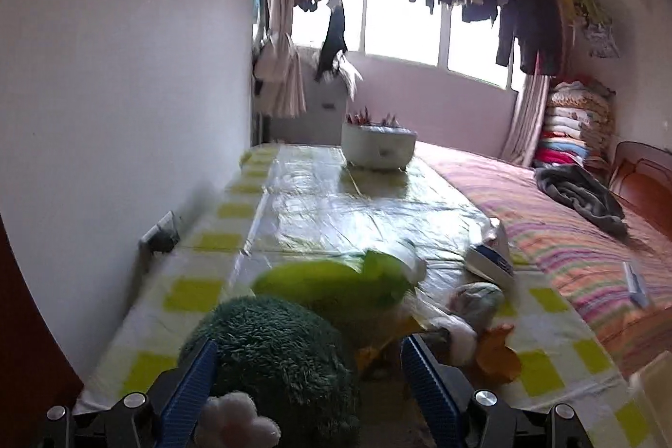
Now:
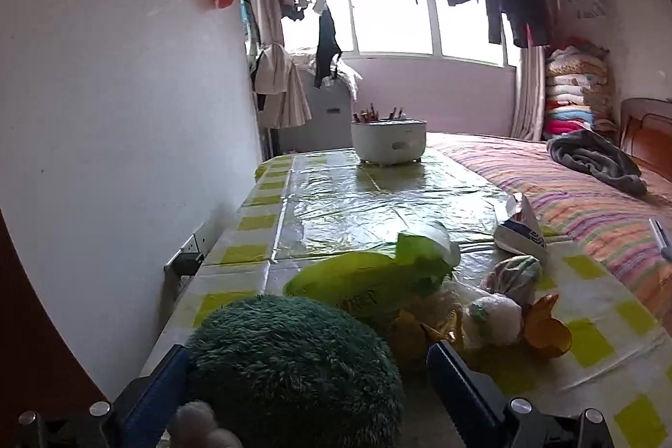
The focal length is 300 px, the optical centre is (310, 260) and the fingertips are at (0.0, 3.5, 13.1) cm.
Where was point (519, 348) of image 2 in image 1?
[470, 370]
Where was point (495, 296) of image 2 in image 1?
[452, 318]
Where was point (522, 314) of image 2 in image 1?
[477, 338]
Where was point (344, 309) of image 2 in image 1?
[313, 311]
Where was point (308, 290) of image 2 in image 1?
[276, 290]
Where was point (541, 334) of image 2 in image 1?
[492, 361]
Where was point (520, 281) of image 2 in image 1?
[479, 307]
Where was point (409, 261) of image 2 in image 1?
[375, 277]
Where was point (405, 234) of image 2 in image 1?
[373, 251]
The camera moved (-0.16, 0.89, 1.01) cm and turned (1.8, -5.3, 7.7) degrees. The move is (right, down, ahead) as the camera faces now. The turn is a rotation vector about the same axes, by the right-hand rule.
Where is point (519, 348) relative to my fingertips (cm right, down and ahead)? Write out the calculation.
Same point in image 1: (470, 370)
Lens distortion: too large to triangulate
Depth by eye ~ 19.4 cm
Right of the camera ~ 17.2 cm
Down from the camera ~ 7.2 cm
From the fingertips = (right, down, depth) - fingertips = (17.2, 7.2, 19.4) - (0.0, 3.5, 13.1) = (17.2, 3.7, 6.3) cm
Between the fingers? no
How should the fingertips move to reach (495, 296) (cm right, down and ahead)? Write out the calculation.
Same point in image 1: (452, 318)
Lens distortion: large, but it has little effect on this depth
Without the rotation = (452, 318) rotated by (-1.8, 5.3, -7.7) degrees = (496, 308)
Disparity in y = 308 - 296 = 12 px
Pixels from centre = 308 - 260 = 48 px
Depth = (focal length * move down - pixels from centre * move ahead) / disparity = (300 * 0.89 - 48 * 1.01) / 12 = (267 - 48.48) / 12 = 218.52 / 12 = 18.2 cm
Right of the camera ~ 13.1 cm
Down from the camera ~ 2.5 cm
From the fingertips = (right, down, depth) - fingertips = (13.1, 2.5, 18.2) - (0.0, 3.5, 13.1) = (13.1, -1.0, 5.1) cm
Between the fingers? no
